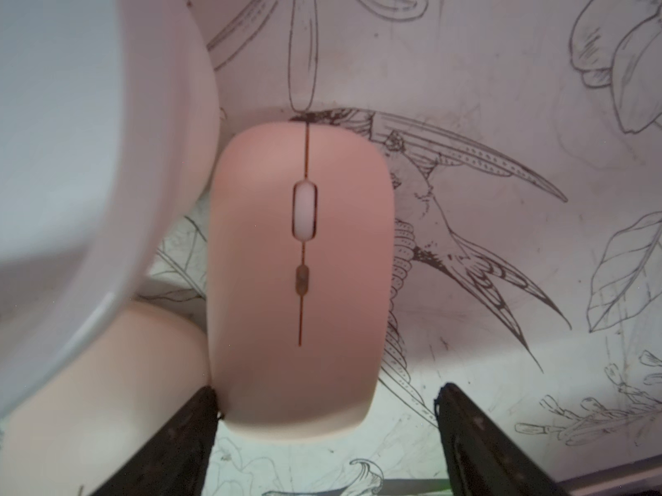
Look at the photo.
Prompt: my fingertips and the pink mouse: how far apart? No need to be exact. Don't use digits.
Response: Four centimetres

